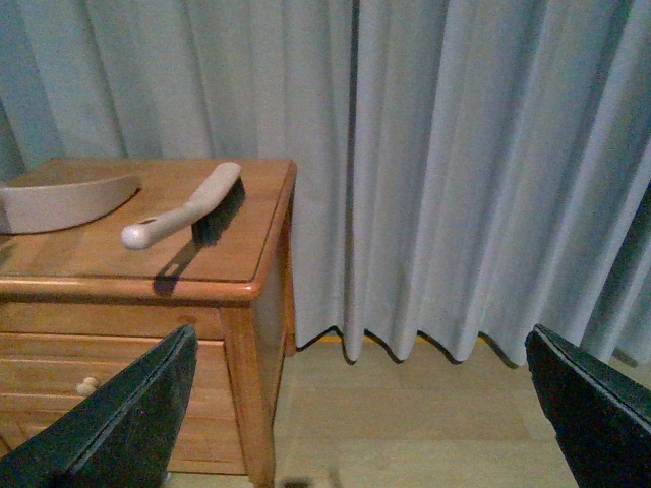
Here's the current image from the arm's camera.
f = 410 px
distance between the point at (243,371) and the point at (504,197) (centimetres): 59.1
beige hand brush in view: Yes
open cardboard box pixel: No open cardboard box in this image
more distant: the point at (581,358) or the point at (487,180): point at (487,180)
